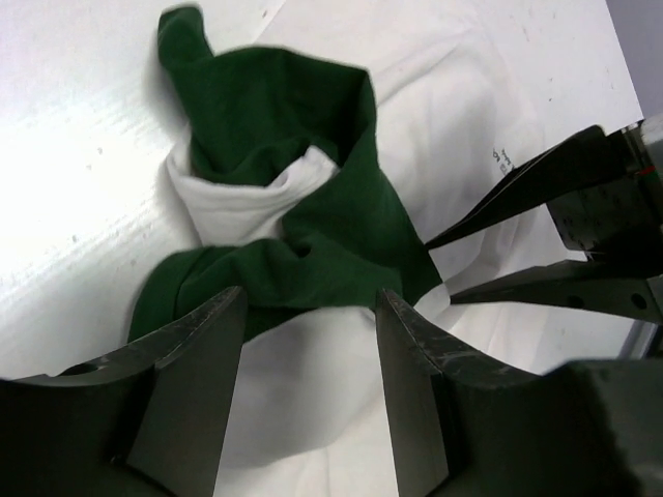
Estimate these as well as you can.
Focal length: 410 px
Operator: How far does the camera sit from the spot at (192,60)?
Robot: Maybe 0.189 m.
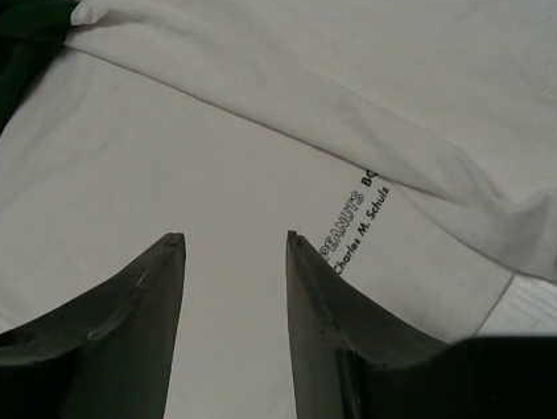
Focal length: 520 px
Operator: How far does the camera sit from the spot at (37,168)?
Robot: Maybe 0.414 m.
